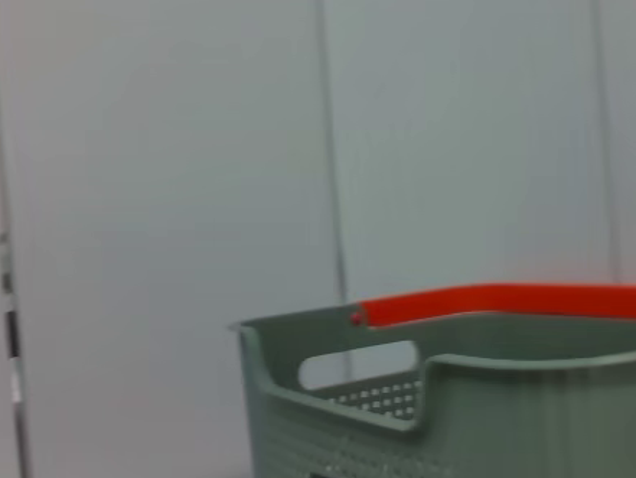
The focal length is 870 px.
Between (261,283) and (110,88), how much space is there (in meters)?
0.26

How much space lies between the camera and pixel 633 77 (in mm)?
649

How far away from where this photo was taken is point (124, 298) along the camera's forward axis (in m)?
0.88

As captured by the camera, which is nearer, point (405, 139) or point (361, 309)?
point (361, 309)

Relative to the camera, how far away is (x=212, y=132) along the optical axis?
0.93 metres

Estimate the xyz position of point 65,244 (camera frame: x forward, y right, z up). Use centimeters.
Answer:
(85.3, -24.3, -0.5)

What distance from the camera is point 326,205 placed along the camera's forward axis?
986 mm

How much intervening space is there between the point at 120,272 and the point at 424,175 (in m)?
0.32

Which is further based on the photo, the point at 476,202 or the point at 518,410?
the point at 476,202

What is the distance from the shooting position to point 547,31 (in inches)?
28.30

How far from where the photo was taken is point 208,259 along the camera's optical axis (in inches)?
36.18

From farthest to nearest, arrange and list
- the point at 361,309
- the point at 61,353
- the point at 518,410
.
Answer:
the point at 61,353 > the point at 361,309 > the point at 518,410

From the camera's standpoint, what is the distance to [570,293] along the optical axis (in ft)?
2.23

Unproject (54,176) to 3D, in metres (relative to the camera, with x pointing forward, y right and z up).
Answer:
(0.850, -0.254, 0.060)

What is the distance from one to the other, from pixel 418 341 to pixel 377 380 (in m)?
0.05

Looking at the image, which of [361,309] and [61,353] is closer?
[361,309]

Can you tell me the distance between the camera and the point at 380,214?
36.53 inches

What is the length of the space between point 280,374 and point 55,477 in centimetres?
29.6

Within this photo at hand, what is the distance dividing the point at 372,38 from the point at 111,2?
0.27 m

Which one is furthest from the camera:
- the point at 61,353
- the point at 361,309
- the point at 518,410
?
the point at 61,353

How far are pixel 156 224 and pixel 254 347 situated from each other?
0.34 m

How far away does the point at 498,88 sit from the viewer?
771 millimetres

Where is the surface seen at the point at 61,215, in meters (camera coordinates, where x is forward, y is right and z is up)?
(0.853, -0.247, 0.023)
